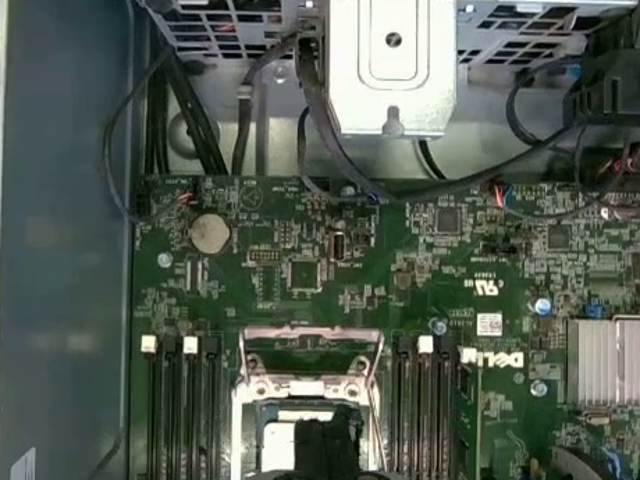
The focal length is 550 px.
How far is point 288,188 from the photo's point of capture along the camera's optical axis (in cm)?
28.7

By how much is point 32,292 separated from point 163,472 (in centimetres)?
15.3

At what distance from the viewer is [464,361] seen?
275mm

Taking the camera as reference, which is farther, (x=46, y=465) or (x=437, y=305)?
(x=437, y=305)

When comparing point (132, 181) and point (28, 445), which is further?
point (132, 181)

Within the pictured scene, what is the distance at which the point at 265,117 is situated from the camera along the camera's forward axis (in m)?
0.299

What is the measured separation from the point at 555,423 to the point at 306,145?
7.75 inches

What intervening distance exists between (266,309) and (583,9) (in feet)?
0.646

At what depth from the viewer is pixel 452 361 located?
28.5 centimetres

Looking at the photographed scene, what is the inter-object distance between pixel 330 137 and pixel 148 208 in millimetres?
114

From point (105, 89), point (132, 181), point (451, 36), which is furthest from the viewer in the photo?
point (132, 181)

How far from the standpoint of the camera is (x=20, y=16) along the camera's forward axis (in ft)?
0.493

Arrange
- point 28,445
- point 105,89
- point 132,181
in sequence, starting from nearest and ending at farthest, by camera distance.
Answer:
point 28,445 → point 105,89 → point 132,181

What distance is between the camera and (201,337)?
0.919 feet

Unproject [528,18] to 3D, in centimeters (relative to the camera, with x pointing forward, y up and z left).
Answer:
(23.0, 9.3, -8.7)

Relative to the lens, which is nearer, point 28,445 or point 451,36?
point 28,445

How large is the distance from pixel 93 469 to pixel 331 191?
0.561 ft

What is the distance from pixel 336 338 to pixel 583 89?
0.163 metres

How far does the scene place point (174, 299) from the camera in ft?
0.934

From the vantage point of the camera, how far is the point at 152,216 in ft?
0.884

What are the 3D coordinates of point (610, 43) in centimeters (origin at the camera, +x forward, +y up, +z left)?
(22.7, 8.0, -11.9)

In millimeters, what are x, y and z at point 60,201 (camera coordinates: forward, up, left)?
(192, 14, 93)

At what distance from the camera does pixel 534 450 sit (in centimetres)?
29.7
